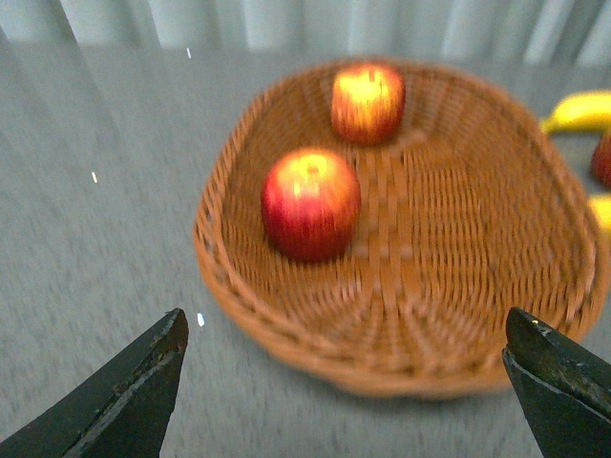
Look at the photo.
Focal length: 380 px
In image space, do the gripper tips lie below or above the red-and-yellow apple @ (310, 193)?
below
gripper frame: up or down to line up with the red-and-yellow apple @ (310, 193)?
down
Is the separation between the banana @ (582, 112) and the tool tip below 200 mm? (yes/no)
no
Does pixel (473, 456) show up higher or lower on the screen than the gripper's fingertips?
lower
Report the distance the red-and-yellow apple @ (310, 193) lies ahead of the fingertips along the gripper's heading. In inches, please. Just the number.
5.5
